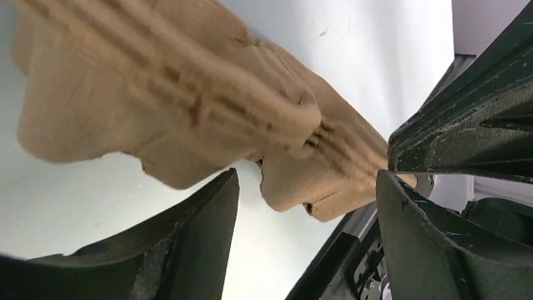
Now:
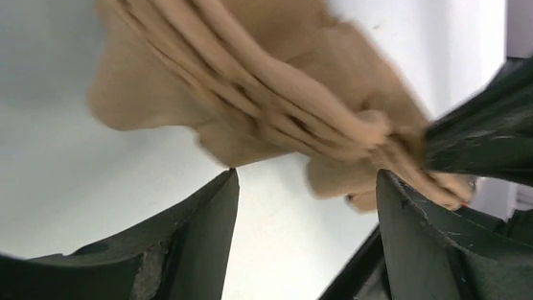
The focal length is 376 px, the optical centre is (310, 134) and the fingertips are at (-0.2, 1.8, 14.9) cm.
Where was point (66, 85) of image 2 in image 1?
out of view
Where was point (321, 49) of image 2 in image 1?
[249, 60]
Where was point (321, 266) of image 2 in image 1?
[285, 272]
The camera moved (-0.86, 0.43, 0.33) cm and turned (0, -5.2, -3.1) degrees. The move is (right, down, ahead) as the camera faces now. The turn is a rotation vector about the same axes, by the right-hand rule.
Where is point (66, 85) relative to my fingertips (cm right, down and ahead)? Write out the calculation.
In image 1: out of view, so can't triangulate
Depth ≈ 13.4 cm
Right of the camera = (x - centre x) · depth / focal length = (66 - 310) · 13.4 / 376 = -8.7 cm
Down from the camera = (y - centre y) · depth / focal length = (85 - 134) · 13.4 / 376 = -1.7 cm
Offset = (right, down, depth) - fingertips = (-8.7, -1.7, 13.4) - (-0.2, 1.8, 14.9) = (-8.5, -3.5, -1.5) cm
Would the fingertips close on that exact spot? no
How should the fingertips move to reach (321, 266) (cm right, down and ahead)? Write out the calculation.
In image 1: (285, 272)
Lens distortion: small
Corrected for the turn = (285, 272) rotated by (0, 5.2, 3.1) degrees = (312, 271)
Shift in x = 312 - 321 = -9 px, too small to triangulate
Depth ≈ 28.2 cm
Right of the camera = (x - centre x) · depth / focal length = (321 - 310) · 28.2 / 376 = 0.8 cm
Down from the camera = (y - centre y) · depth / focal length = (266 - 134) · 28.2 / 376 = 9.9 cm
Offset = (right, down, depth) - fingertips = (0.8, 9.9, 28.2) - (-0.2, 1.8, 14.9) = (1.0, 8.1, 13.3) cm
Would the fingertips close on that exact spot? no
